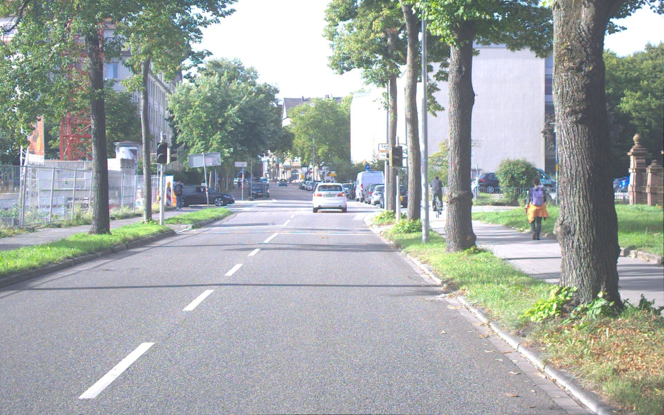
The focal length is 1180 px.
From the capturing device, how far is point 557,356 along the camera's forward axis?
993cm

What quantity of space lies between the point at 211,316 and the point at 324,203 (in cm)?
4830

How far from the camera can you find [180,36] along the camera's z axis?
3322 centimetres

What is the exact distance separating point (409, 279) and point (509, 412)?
11639mm

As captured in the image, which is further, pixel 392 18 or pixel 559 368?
pixel 392 18

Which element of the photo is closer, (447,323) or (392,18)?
(447,323)

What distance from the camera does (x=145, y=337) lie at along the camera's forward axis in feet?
38.6

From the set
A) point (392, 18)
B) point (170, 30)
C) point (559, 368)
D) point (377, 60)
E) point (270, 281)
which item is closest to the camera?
point (559, 368)

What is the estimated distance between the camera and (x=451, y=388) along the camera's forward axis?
8986 millimetres

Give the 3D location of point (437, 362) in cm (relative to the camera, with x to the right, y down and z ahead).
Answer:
(94, 138, 1033)

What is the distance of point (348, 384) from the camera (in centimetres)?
912

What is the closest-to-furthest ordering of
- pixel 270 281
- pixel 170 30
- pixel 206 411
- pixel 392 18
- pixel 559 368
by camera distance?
1. pixel 206 411
2. pixel 559 368
3. pixel 270 281
4. pixel 170 30
5. pixel 392 18

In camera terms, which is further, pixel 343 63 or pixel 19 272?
pixel 343 63

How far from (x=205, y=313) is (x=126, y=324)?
1349 millimetres

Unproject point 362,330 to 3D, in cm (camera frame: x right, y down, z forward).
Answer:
(34, 133, 1251)

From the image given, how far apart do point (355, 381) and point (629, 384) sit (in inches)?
83.9

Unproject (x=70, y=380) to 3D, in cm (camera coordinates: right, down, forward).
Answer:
(-204, 139, 935)

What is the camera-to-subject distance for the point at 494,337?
39.3ft

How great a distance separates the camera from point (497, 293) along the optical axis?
1512 cm

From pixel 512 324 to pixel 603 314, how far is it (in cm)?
137

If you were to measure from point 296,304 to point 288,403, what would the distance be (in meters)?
6.98

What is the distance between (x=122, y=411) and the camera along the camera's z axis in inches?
315

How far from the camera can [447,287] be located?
58.5 ft
